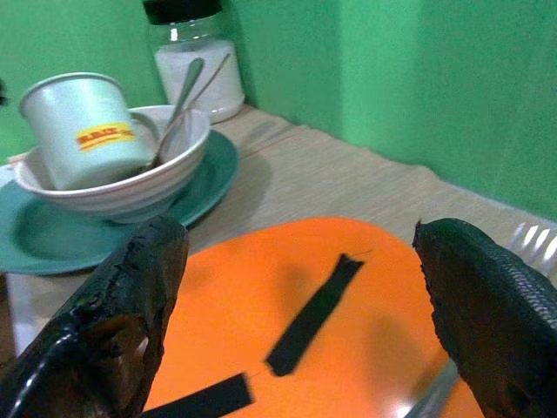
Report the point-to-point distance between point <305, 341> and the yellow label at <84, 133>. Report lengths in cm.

21.2 cm.

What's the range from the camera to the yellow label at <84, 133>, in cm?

25.6 cm.

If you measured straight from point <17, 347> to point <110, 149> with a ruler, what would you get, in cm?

14.4 cm.

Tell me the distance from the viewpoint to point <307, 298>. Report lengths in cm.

21.8 cm.

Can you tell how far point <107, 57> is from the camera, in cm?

44.5 cm.

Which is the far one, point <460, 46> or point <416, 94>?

Point <416, 94>.

